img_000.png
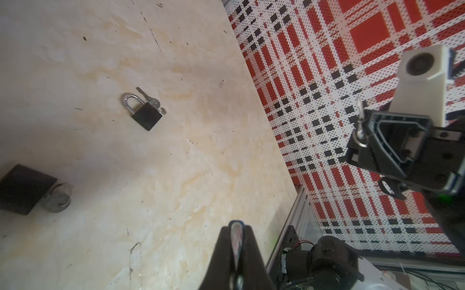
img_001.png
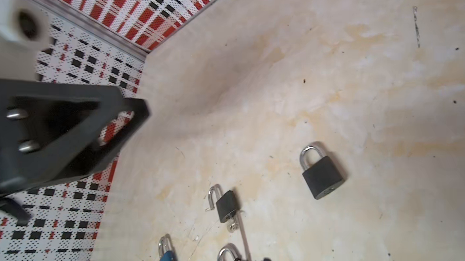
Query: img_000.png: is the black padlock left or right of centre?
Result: Left.
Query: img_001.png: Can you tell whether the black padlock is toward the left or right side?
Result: Right.
